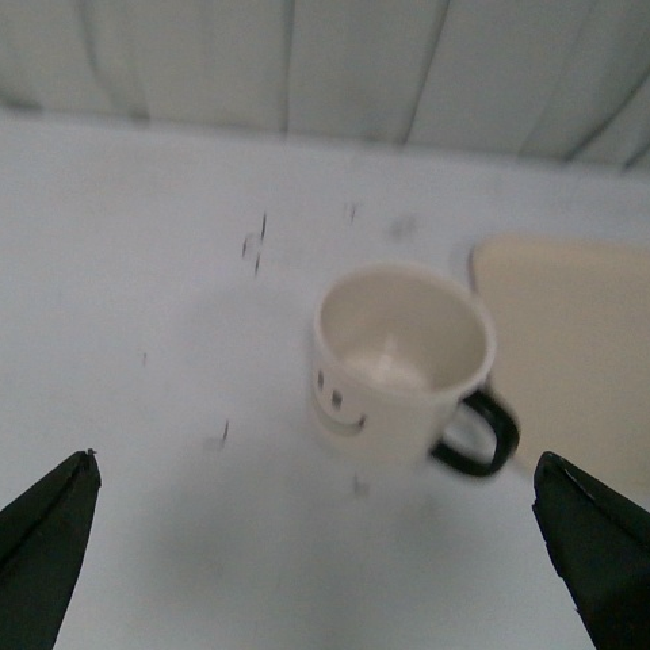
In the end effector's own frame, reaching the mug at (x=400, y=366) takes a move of 0.088 metres right, 0.132 metres down and 0.227 metres forward.
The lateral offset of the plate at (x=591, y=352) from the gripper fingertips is 0.226 metres right.
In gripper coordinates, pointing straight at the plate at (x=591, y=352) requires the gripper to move down.
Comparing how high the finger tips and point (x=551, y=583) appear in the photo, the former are higher.
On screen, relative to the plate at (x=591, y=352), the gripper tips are lower.
